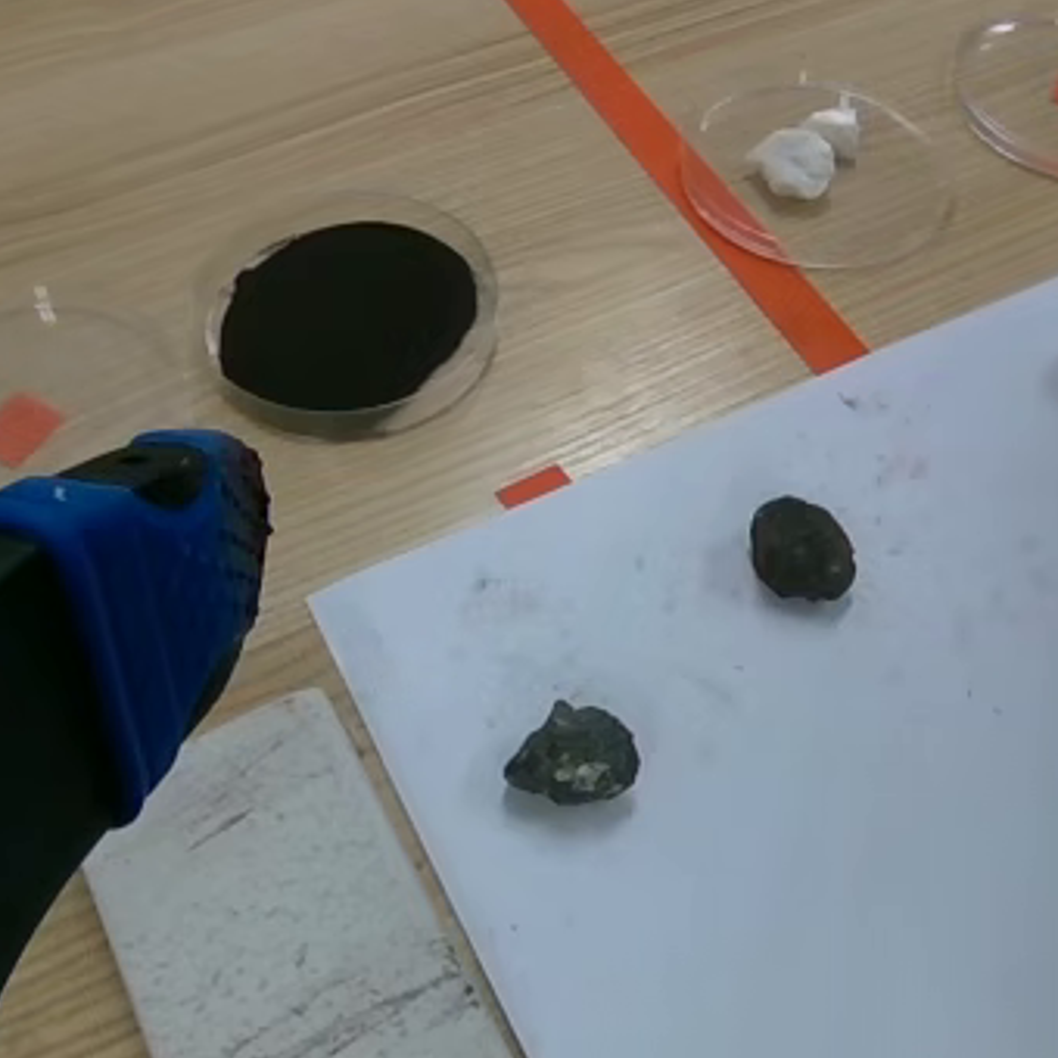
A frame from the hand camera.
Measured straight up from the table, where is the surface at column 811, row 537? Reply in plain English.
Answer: Its height is 1.6 cm.
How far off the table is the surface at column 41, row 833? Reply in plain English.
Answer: Its height is 18.4 cm.
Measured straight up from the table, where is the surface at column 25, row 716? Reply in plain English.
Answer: Its height is 19.2 cm.
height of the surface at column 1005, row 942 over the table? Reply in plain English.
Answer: It's 0.0 cm up.
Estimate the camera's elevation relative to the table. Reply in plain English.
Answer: The camera is at 27.1 cm.
